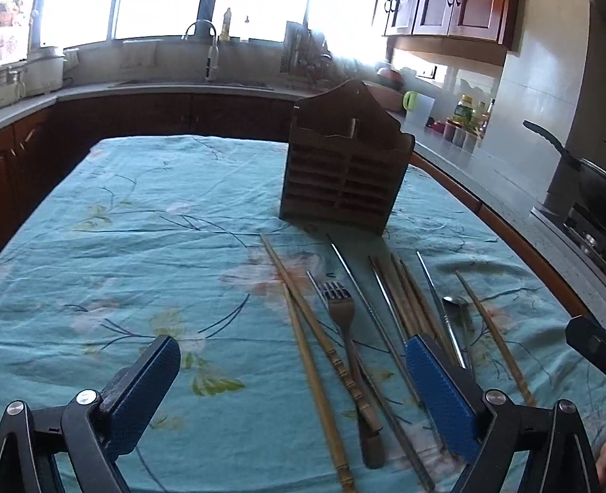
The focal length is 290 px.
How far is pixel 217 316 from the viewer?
22.2 cm

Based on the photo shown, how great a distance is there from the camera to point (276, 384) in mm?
184

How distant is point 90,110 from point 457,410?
1.527 m

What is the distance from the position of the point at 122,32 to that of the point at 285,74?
1.210 metres

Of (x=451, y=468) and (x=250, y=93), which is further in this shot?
(x=250, y=93)

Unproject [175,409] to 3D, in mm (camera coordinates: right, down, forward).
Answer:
(-79, 102, 151)

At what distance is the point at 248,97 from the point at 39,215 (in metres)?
1.102

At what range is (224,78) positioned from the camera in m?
1.499

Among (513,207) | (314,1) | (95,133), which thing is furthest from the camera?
(314,1)

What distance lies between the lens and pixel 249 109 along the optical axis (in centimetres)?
121.0

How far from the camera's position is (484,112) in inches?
41.19

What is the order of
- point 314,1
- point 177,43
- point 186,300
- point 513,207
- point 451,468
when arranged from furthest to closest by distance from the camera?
point 314,1
point 177,43
point 513,207
point 186,300
point 451,468

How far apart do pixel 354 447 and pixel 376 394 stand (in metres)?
0.047

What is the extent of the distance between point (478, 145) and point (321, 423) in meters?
1.133

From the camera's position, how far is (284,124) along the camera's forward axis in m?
1.282

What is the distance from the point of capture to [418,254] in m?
0.365

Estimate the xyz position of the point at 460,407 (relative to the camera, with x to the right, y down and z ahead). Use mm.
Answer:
(45, 45, 65)

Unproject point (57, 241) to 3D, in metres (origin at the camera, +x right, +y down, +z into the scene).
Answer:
(-0.269, -0.008, 0.240)

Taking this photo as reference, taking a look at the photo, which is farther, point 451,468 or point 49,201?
point 49,201

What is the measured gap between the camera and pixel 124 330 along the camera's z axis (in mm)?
187

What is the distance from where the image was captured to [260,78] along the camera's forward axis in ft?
5.091

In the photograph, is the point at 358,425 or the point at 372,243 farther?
the point at 372,243

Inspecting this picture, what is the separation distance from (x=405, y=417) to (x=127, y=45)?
2052 millimetres
